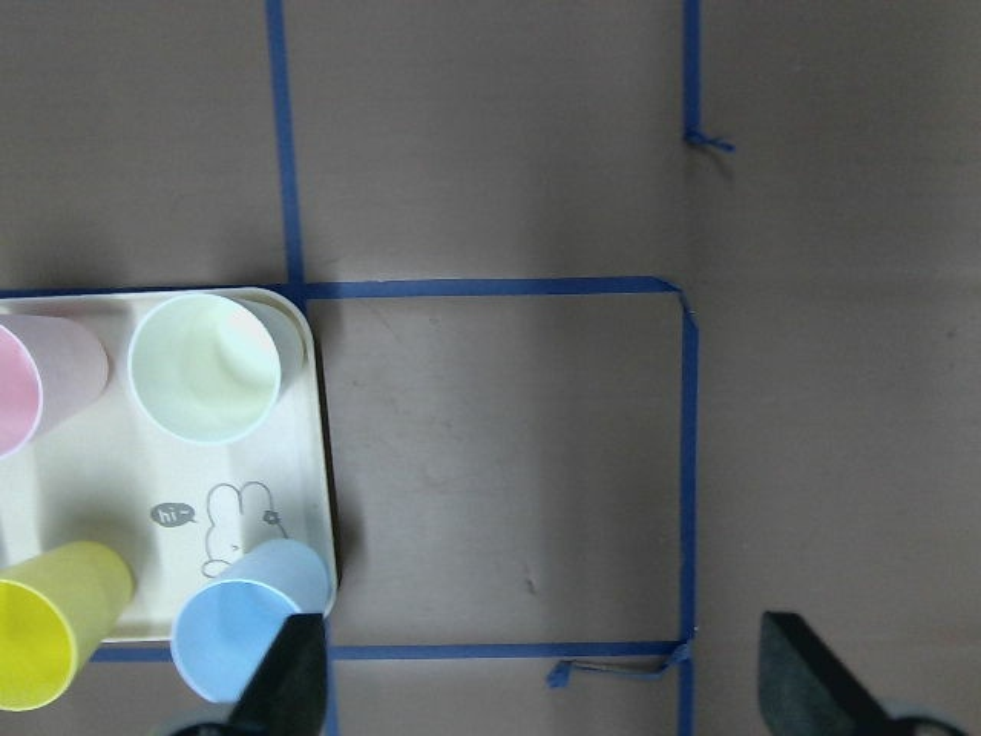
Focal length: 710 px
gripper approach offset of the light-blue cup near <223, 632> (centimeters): 24.7
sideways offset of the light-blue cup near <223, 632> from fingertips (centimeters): left by 17.5
